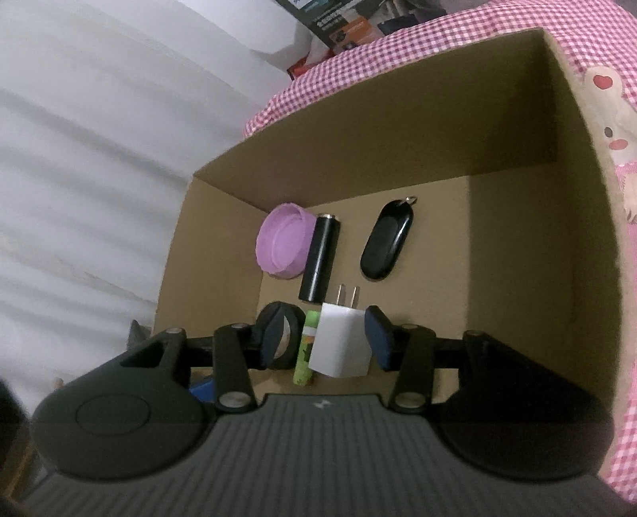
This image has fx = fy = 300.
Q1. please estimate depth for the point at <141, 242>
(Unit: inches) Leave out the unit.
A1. 39.1

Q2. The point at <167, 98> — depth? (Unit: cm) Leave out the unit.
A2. 101.7

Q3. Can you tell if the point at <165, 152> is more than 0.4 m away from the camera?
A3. Yes.

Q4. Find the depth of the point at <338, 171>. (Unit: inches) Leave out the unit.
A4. 9.2

